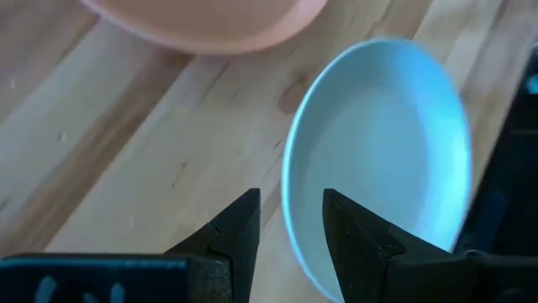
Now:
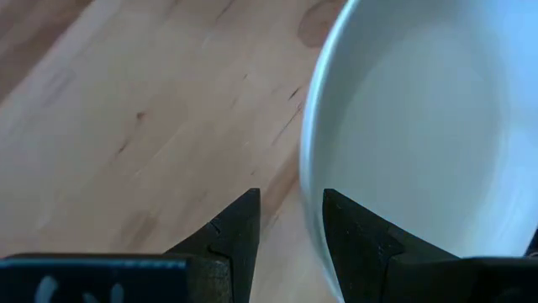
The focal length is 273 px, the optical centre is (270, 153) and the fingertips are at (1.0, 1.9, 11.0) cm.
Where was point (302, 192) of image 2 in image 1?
[283, 214]
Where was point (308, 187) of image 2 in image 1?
[287, 210]
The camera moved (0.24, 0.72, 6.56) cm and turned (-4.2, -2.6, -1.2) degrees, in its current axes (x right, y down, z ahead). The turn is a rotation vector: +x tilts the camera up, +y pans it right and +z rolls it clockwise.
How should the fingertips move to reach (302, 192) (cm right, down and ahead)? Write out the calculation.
Same point in image 1: (283, 214)
Lens distortion: small
Corrected for the turn = (283, 214) rotated by (4.2, 2.6, 1.2) degrees = (294, 194)
Disparity in x = 294 - 302 = -8 px, too small to triangulate
Depth ~ 11.4 cm
Right of the camera = (x - centre x) * depth / focal length = (302 - 270) * 11.4 / 273 = 1.3 cm
Down from the camera = (y - centre y) * depth / focal length = (192 - 153) * 11.4 / 273 = 1.6 cm
Offset = (right, down, depth) - fingertips = (1.3, 1.6, 11.4) - (1.0, 1.9, 11.0) = (0.3, -0.3, 0.4) cm
Is that point where the fingertips would close? maybe
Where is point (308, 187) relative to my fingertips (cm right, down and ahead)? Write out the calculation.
Same point in image 1: (287, 210)
Lens distortion: small
Corrected for the turn = (287, 210) rotated by (4.2, 2.6, 1.2) degrees = (298, 190)
Disparity in x = 298 - 308 = -10 px
Pixels from centre = 298 - 270 = 28 px
Depth = (focal length * move right - pixels from centre * move ahead) / disparity = (273 * 0.24 - 28 * 6.56) / (-10) = (65.52 - 183.68) / (-10) = -118.16 / (-10) = 11.8 cm
Right of the camera = (x - centre x) * depth / focal length = (308 - 270) * 11.8 / 273 = 1.6 cm
Down from the camera = (y - centre y) * depth / focal length = (187 - 153) * 11.8 / 273 = 1.5 cm
Offset = (right, down, depth) - fingertips = (1.6, 1.5, 11.8) - (1.0, 1.9, 11.0) = (0.6, -0.4, 0.8) cm
Is that point where the fingertips would close? maybe
